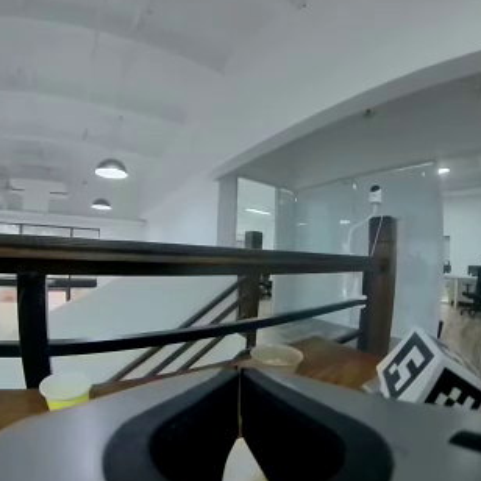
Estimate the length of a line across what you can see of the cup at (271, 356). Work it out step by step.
Physical size ≈ 11.5 cm
Edge pixels: (250, 352), (299, 362)
Size in pixels = √((299 - 250)² + (362 - 352)²) = 50 px
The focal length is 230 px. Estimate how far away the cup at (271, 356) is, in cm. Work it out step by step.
Distance from the camera = focal length · physical size / size in pixels = 230 · 11.5 / 50 = 52.9 cm
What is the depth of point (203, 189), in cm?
385.9
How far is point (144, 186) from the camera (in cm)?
535.1
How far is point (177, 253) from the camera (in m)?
0.566
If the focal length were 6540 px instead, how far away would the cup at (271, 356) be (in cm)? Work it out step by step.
Distance from the camera = focal length · physical size / size in pixels = 6540 · 11.5 / 50 = 1504.2 cm
